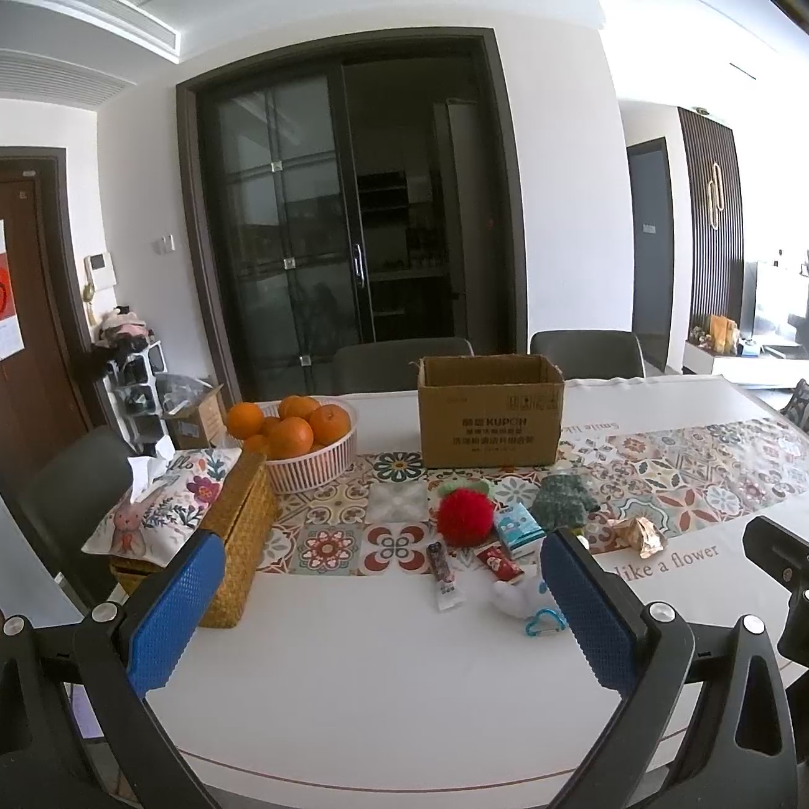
- Would the pom-pom go between two walls 10 centimeters apart? (Y/N)
= Y.
- Which lies at a shorter distance from the camera: the white plush toy or the wicker tissue box?
= white plush toy
- Can you tell how far the pom-pom is from the camera in cm?
= 45.7
